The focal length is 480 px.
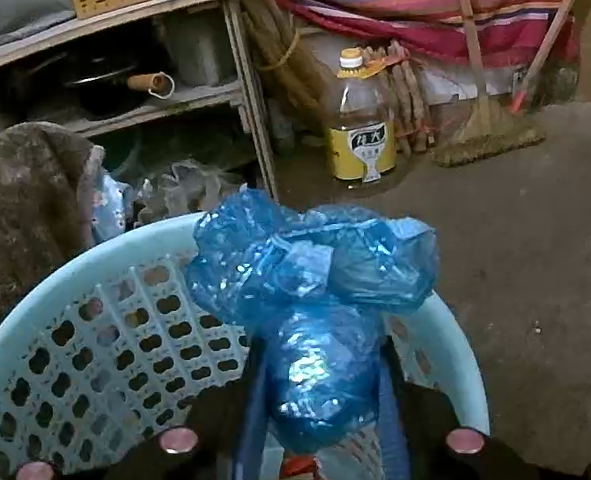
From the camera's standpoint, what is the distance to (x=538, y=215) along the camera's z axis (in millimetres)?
965

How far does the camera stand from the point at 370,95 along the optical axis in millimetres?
1003

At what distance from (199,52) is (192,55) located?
2.4cm

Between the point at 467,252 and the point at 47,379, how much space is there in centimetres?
84.0

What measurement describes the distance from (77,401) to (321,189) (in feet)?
2.988

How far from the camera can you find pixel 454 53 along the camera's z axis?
118.3 cm

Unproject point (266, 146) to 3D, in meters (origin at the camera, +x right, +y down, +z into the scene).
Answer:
(-0.053, -0.169, 0.859)

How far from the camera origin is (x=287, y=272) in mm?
115

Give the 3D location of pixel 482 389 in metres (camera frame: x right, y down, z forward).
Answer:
(0.072, 0.058, 0.170)

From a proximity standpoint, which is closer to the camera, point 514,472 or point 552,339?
point 514,472

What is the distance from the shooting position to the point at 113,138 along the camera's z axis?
0.979 meters

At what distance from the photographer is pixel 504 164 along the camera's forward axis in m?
1.121

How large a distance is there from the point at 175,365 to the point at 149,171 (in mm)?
770

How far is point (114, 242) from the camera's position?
0.272m

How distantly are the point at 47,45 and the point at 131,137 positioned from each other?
0.338 meters

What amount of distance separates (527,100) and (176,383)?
127.8cm

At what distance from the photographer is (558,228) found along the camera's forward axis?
930 millimetres

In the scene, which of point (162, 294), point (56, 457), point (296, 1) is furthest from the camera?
point (296, 1)

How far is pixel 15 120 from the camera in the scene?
0.897 m

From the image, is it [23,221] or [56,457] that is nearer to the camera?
[56,457]

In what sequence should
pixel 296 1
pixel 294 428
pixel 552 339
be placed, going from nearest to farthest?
pixel 294 428
pixel 552 339
pixel 296 1

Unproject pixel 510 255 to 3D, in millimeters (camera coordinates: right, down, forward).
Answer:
(431, 34, 899)

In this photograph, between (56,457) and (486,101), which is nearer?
(56,457)
